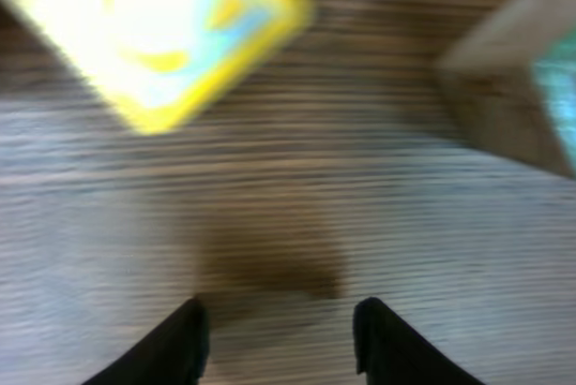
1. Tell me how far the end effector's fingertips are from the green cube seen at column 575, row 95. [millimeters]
The gap is 81 mm.
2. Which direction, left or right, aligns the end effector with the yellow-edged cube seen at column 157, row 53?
Left.
